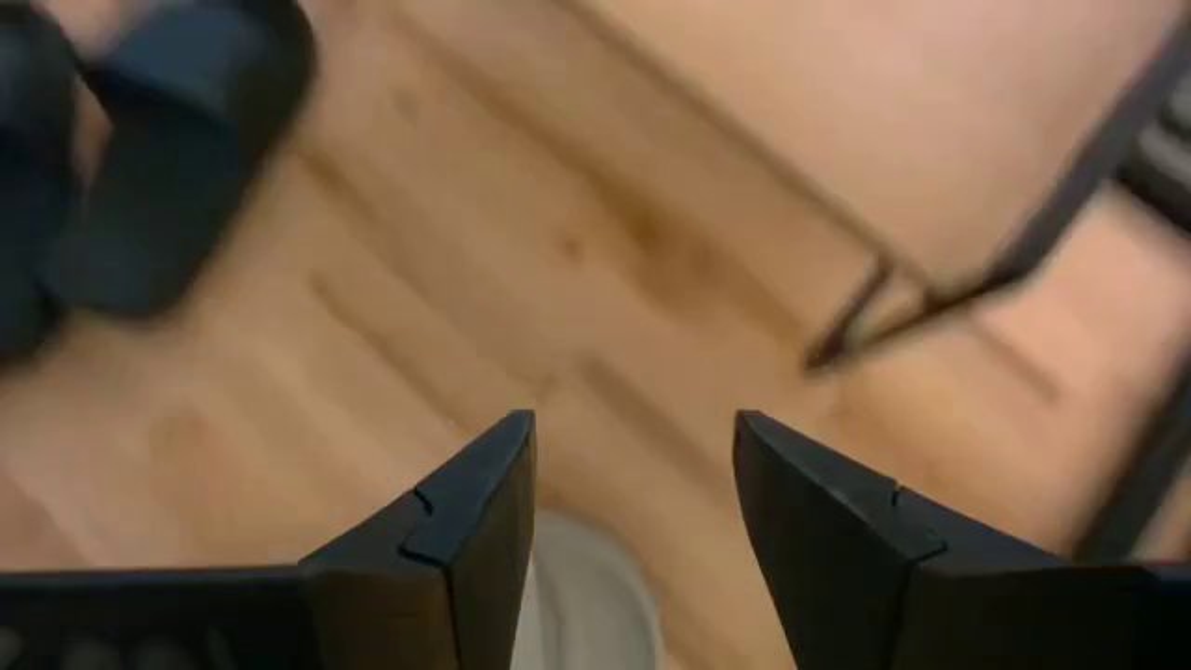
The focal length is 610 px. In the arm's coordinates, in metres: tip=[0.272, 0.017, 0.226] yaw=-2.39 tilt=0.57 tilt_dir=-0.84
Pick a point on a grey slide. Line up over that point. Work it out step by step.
Grey slide: pixel (587, 596)
Spot straight below the gripper: (608, 459)
Offset right in the picture ≈ -0.012 m
Offset up in the picture ≈ -0.073 m
Picture right, in the arm's axes = (cos(yaw), sin(yaw)) = (cos(-2.39), sin(-2.39)) = (-0.731, -0.683)
Picture up, in the arm's axes = (-sin(yaw), cos(yaw)) = (0.683, -0.731)
Move = offset right · picture right + offset up · picture up = -0.012 · (-0.731, -0.683) + (-0.073) · (0.683, -0.731) = (-0.041, 0.062) m
New position = tip + move = (0.272, 0.017) + (-0.041, 0.062) = (0.231, 0.079) m
Length of the move = √((-0.041)² + 0.062²) = 0.074 m
Lined up before moving (within 0.02 m)? 0.074 ≥ 0.02, so no
